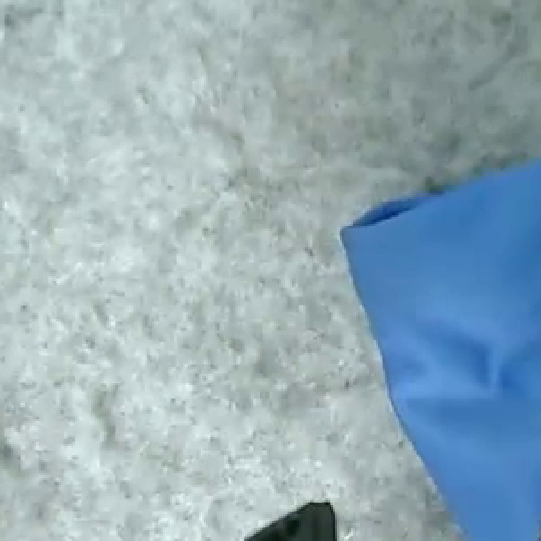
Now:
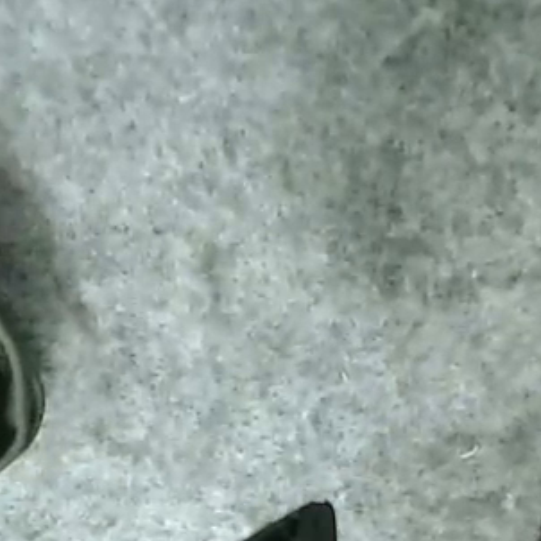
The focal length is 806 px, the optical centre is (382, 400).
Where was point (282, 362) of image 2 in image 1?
[176, 475]
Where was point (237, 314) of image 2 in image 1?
[131, 440]
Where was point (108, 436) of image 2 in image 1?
out of view
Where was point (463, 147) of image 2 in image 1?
[279, 287]
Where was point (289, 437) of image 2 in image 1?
[196, 539]
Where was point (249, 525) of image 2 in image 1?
out of view
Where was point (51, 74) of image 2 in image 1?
out of view
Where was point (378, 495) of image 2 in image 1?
out of view
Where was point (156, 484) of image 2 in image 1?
out of view
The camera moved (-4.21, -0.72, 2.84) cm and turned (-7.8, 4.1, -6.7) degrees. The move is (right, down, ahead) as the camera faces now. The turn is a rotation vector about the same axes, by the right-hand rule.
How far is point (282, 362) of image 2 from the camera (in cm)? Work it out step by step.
In image 1: (176, 475)
Lens distortion: small
Without the rotation = (176, 475) rotated by (7.8, -4.1, 6.7) degrees = (113, 337)
Disparity in x = 113 - 282 = -169 px
Pixels from centre = 113 - 382 = -269 px
Depth = (focal length * move right - pixels from centre * move ahead) / disparity = (806 * (-4.21) - (-269) * 2.84) / (-169) = (-3393.26 - (-763.96)) / (-169) = -2629.3 / (-169) = 15.6 cm
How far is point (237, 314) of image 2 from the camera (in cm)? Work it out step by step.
In image 1: (131, 440)
Lens distortion: small
Without the rotation = (131, 440) rotated by (7.8, -4.1, 6.7) degrees = (68, 296)
Disparity in x = 68 - 237 = -169 px
Pixels from centre = 68 - 382 = -314 px
Depth = (focal length * move right - pixels from centre * move ahead) / disparity = (806 * (-4.21) - (-314) * 2.84) / (-169) = (-3393.26 - (-891.76)) / (-169) = -2501.5 / (-169) = 14.8 cm
